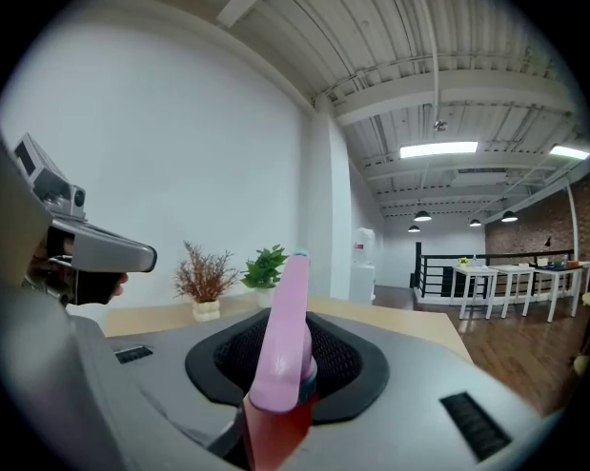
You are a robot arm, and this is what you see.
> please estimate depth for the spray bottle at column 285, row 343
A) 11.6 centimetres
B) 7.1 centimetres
B
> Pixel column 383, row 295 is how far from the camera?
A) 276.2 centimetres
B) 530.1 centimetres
A
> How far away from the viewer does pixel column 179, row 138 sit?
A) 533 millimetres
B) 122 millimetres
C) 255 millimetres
A
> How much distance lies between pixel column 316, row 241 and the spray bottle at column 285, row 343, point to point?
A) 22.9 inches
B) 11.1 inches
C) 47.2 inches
C
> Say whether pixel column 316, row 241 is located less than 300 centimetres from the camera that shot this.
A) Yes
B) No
A
